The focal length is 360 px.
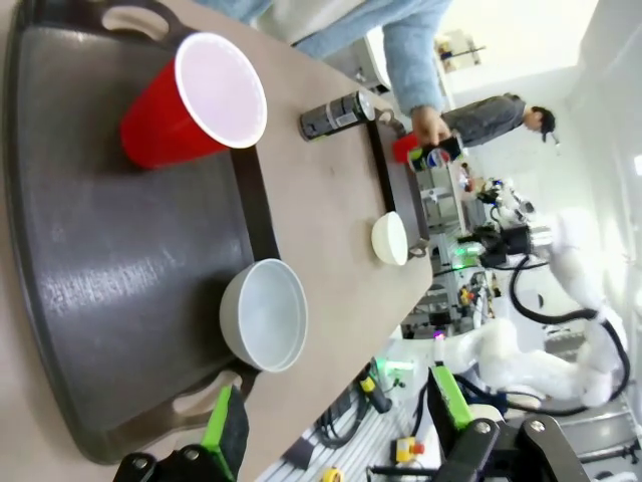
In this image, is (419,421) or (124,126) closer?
(124,126)

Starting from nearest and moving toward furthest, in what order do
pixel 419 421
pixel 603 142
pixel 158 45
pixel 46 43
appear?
1. pixel 46 43
2. pixel 158 45
3. pixel 419 421
4. pixel 603 142

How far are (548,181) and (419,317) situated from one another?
7.373ft

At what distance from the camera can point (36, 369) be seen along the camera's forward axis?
0.196 metres

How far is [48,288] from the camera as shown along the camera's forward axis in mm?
216

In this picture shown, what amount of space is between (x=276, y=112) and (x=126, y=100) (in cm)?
27.5

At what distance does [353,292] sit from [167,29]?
52.4cm

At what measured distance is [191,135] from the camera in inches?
9.45

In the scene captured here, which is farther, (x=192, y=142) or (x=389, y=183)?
(x=389, y=183)

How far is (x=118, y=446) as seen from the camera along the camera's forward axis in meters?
0.240

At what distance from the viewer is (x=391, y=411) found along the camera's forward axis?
1087 millimetres

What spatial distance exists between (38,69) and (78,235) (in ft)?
0.481

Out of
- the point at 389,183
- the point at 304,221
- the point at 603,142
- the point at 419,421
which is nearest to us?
the point at 304,221

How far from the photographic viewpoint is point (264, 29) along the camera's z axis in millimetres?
571

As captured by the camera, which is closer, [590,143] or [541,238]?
[541,238]

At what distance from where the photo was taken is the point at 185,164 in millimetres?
357

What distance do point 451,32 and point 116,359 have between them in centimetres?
439.3

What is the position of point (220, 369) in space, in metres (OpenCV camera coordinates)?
(-0.098, 0.126, 0.362)

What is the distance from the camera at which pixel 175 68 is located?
0.701ft

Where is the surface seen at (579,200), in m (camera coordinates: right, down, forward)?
(3.124, -0.569, 3.445)

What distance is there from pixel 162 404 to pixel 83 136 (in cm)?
24.5

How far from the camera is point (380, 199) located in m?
0.874

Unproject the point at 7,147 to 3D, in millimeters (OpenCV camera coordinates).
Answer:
(-223, -74, 191)
